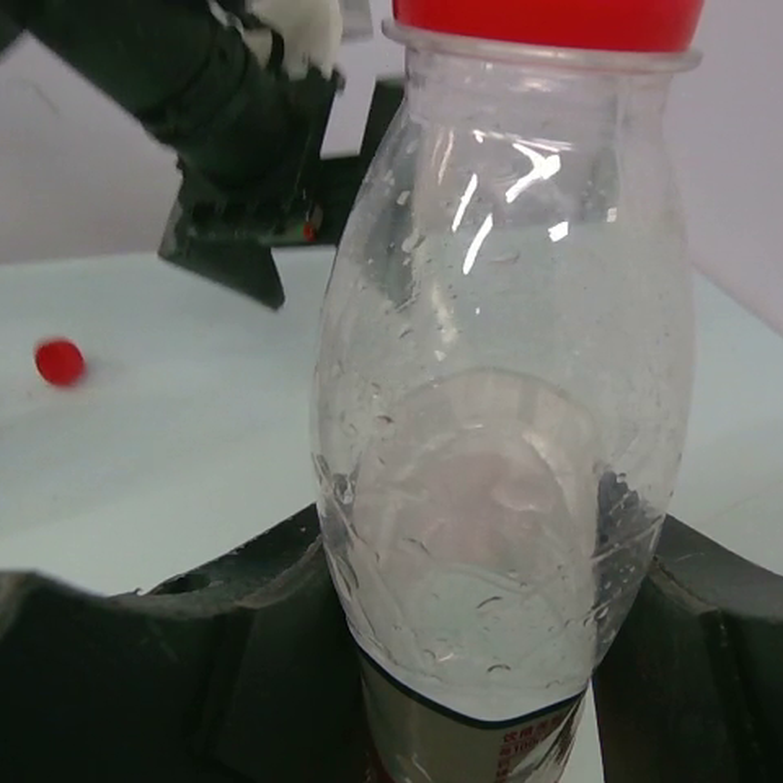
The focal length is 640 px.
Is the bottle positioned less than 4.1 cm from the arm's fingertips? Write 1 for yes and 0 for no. 0
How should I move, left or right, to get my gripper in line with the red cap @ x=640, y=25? I'm going with right.
